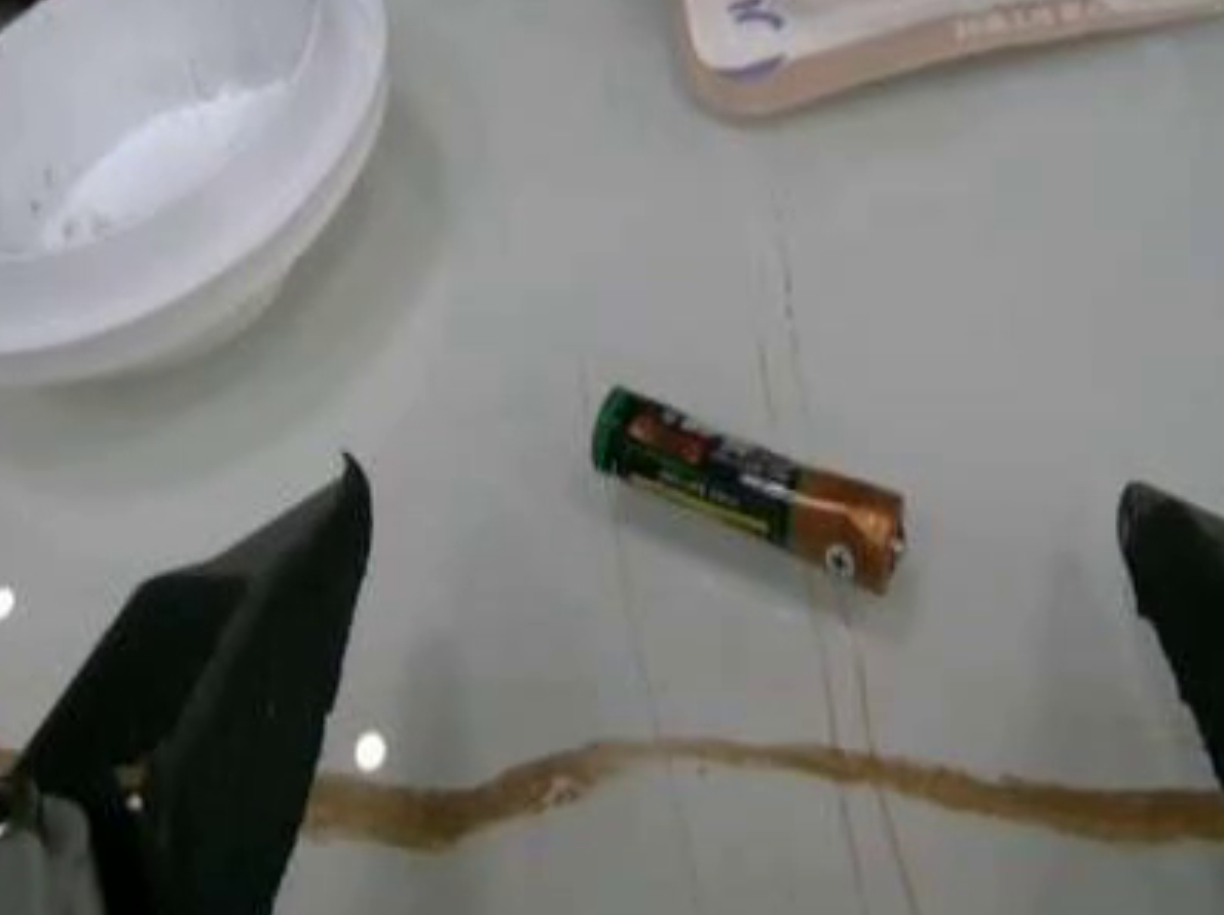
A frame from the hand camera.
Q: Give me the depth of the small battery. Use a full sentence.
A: The small battery sits 12.3 cm from the camera.
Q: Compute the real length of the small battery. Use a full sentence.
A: Judging from the image, the small battery is about 4.2 cm long.
